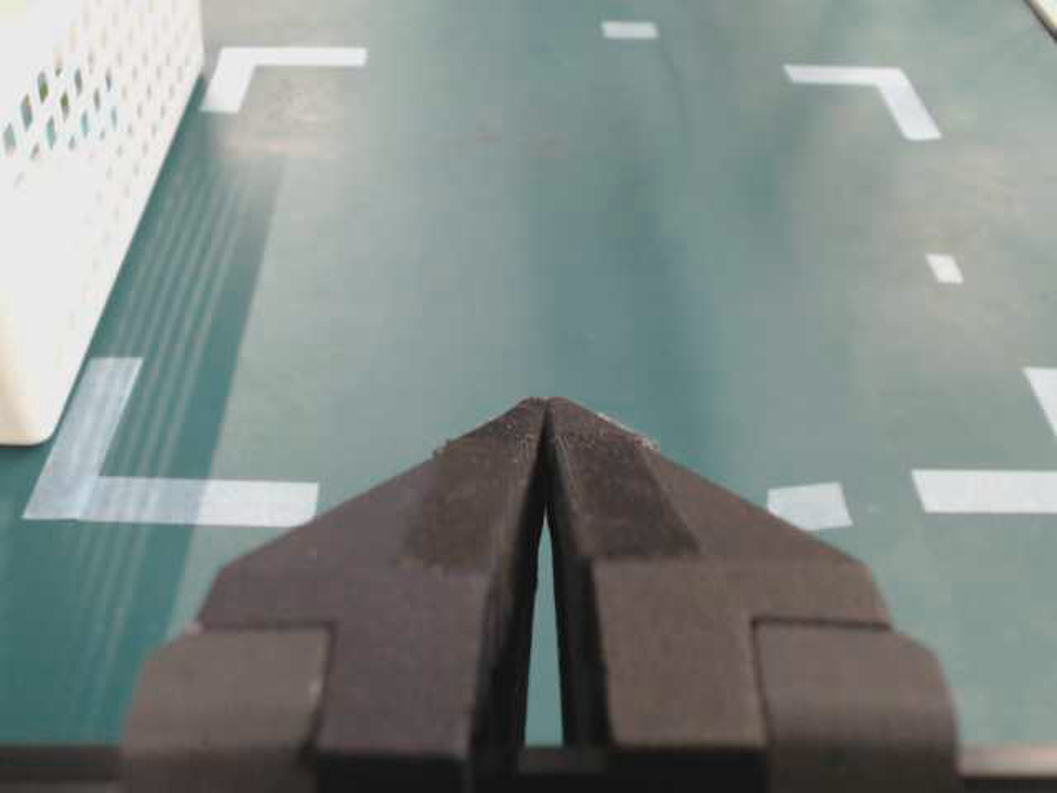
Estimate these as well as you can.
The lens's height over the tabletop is twenty-six centimetres.
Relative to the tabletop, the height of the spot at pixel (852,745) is twenty centimetres.
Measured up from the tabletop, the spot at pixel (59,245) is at five centimetres.
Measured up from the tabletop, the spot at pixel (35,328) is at four centimetres.
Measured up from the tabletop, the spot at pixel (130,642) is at zero centimetres.
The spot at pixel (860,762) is twenty centimetres above the tabletop.
